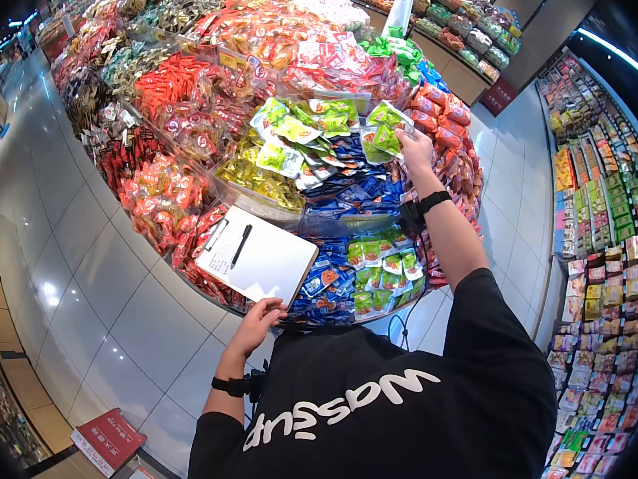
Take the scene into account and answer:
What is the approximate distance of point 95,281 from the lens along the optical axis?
1.177 m

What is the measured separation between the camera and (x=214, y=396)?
356mm

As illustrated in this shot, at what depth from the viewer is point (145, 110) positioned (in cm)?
59.8

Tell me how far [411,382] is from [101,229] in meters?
2.021

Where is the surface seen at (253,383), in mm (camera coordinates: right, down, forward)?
(-128, 282, 410)

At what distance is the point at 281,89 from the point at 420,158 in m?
0.442

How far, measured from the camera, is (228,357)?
390mm

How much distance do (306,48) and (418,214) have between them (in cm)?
53.2

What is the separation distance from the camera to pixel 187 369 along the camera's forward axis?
127.2 cm

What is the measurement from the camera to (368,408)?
8.87 inches

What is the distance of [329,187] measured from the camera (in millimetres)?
607

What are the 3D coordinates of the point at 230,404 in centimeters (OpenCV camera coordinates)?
(-16.1, 30.5, 35.7)

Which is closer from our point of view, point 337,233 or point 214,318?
point 337,233

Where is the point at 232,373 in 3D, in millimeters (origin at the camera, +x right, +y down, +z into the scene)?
(-157, 247, 384)

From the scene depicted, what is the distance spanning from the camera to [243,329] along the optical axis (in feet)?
1.396

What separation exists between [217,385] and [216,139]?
1.986 ft

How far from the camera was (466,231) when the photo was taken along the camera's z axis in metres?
0.366

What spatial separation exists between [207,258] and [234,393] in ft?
1.336

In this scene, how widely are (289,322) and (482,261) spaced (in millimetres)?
534
